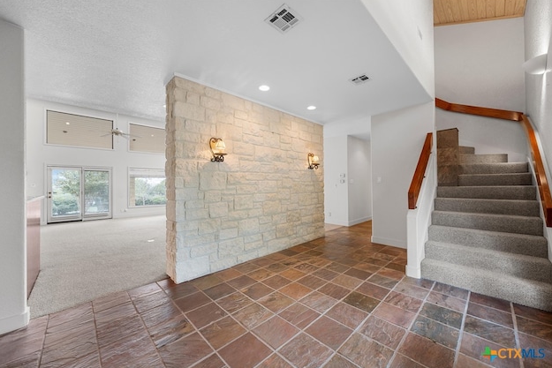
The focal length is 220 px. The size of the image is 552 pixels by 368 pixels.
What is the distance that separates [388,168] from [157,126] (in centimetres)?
828

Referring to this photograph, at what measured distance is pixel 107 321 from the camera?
1909 mm

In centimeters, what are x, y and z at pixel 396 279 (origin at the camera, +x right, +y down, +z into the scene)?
(146, 115, 264)

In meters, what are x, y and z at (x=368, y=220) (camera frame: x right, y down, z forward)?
(2.88, 1.12, 6.76)

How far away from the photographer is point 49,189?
662 centimetres

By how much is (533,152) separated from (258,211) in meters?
3.59

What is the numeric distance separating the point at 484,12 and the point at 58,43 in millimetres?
7090

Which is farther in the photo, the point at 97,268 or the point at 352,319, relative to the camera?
the point at 97,268

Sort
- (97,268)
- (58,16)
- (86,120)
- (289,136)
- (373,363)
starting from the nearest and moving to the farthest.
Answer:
(373,363)
(58,16)
(97,268)
(289,136)
(86,120)

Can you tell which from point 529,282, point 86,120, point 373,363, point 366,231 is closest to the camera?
point 373,363

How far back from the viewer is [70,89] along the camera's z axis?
126 inches

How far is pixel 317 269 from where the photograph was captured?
9.77ft

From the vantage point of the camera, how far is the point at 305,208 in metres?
4.39

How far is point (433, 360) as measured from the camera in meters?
1.44

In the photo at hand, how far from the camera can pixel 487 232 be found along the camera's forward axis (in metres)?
2.64

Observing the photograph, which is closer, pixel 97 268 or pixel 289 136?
pixel 97 268

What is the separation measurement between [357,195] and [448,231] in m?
3.51

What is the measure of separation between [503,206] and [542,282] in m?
1.08

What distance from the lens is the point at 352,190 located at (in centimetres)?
623

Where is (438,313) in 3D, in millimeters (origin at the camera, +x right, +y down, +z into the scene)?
(1451, 1157, 1948)

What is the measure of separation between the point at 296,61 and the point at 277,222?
2.51m

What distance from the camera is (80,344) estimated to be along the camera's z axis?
1.64m
